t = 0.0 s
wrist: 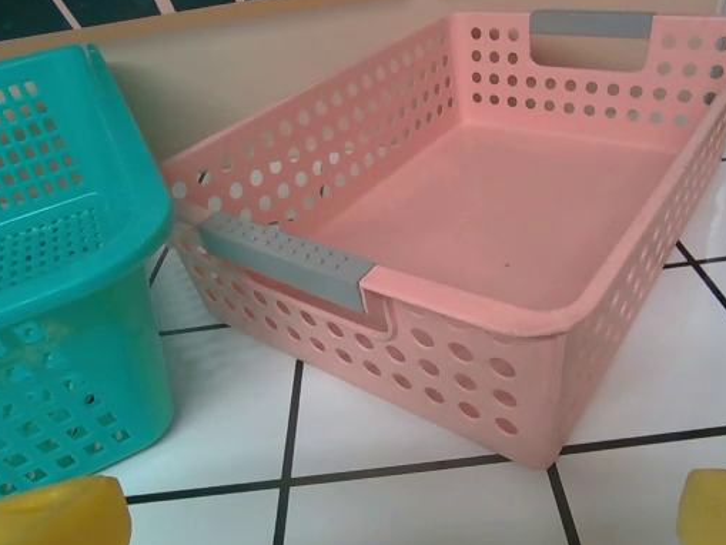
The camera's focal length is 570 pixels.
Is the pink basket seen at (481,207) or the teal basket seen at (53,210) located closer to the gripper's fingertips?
The pink basket

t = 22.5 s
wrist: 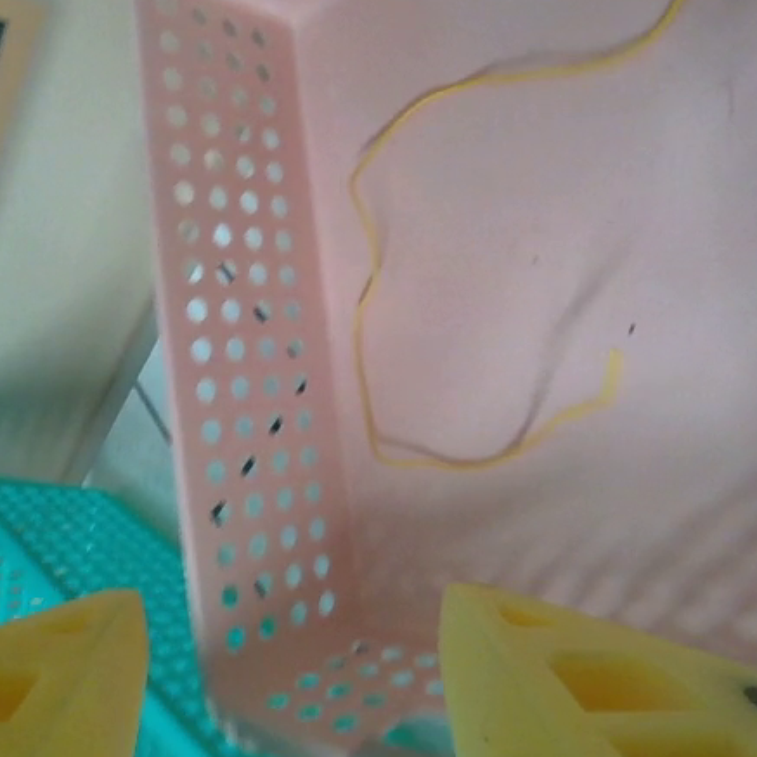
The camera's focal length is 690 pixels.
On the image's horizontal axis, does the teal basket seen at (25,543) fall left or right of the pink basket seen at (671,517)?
Left

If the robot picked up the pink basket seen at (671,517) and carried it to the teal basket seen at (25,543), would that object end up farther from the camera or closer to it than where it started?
Farther

